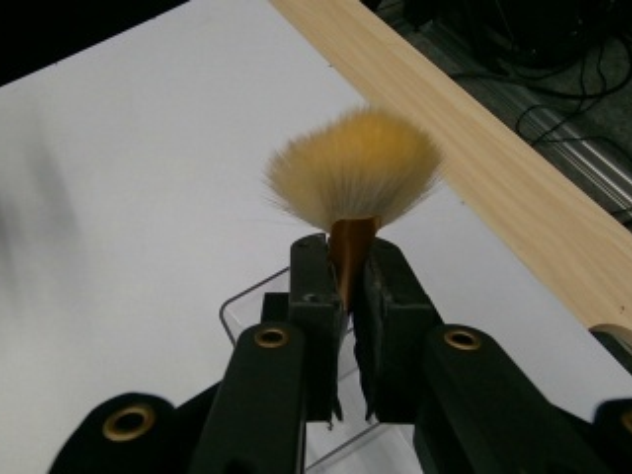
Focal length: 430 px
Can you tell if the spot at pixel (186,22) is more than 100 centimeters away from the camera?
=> No
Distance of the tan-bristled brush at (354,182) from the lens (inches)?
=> Depth: 3.5 inches.
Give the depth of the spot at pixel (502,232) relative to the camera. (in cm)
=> Estimated at 36.1 centimeters.
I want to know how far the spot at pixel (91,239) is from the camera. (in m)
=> About 0.364 meters.
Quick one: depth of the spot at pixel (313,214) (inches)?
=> It's roughly 3.7 inches from the lens.
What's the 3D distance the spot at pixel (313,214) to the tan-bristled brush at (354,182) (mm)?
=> 12 millimeters
